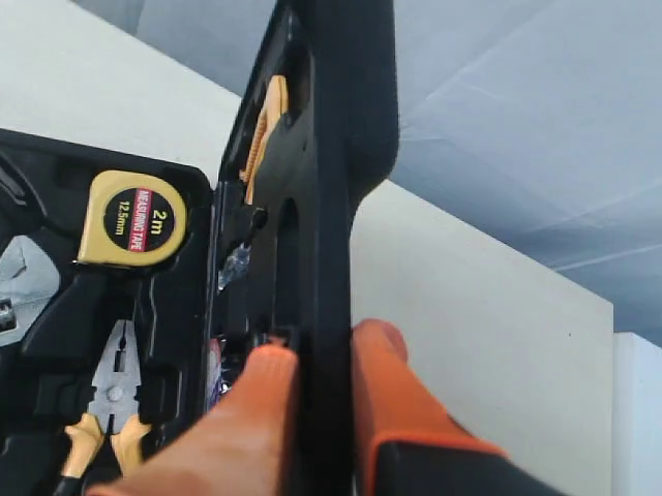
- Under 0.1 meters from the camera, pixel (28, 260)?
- No.
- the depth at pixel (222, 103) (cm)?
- 39.6 centimeters.
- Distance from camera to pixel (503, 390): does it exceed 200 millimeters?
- Yes.
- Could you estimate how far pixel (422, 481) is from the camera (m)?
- 0.062 meters.
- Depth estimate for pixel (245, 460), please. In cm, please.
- 6.6 centimeters.
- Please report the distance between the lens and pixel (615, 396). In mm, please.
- 535 millimeters.
